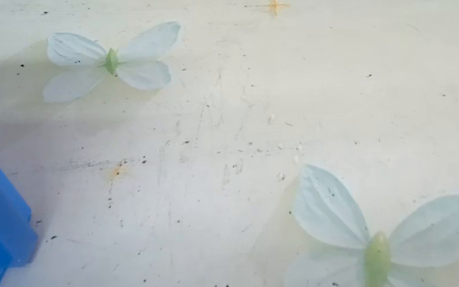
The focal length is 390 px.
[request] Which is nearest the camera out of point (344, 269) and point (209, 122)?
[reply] Point (344, 269)
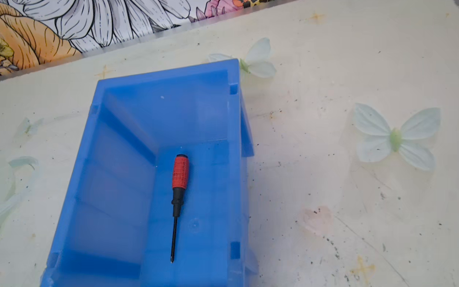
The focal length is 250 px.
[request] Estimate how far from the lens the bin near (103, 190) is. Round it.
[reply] About 24cm
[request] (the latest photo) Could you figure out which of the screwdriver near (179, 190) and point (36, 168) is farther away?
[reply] Point (36, 168)
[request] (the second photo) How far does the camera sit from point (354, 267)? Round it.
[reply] About 23cm
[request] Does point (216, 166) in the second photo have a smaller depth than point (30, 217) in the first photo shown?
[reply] No
